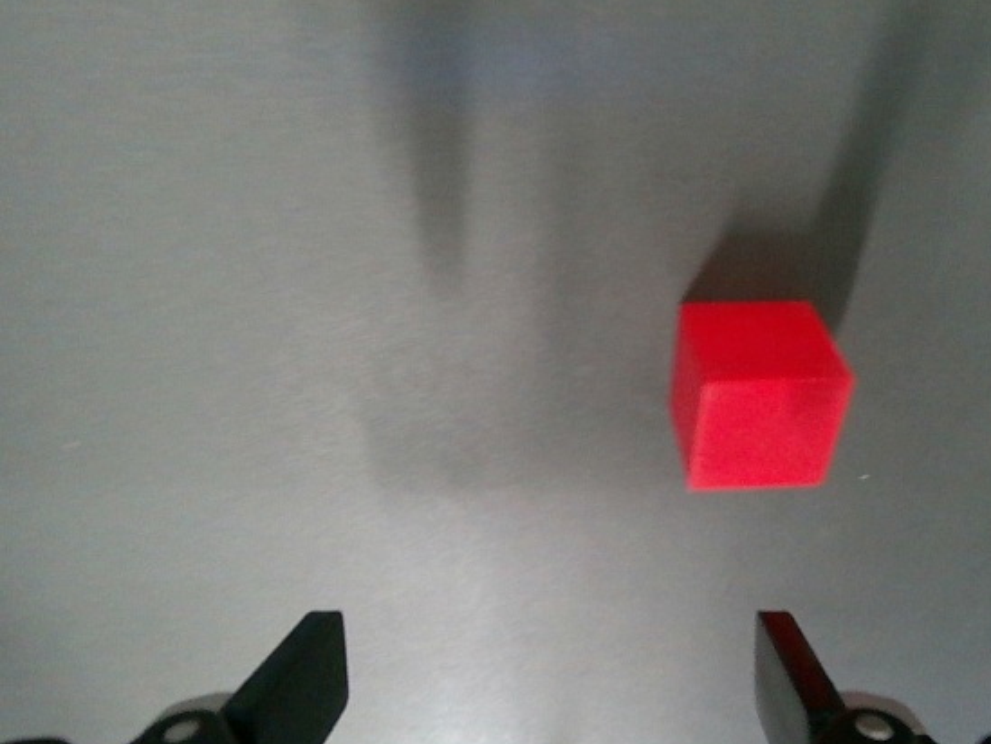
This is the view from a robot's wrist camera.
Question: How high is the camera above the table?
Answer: Roughly 155 mm.

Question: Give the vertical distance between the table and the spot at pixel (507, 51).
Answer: Roughly 0 mm.

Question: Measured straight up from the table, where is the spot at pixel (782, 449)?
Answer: Roughly 35 mm.

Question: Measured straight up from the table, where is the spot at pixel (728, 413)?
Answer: Roughly 34 mm.

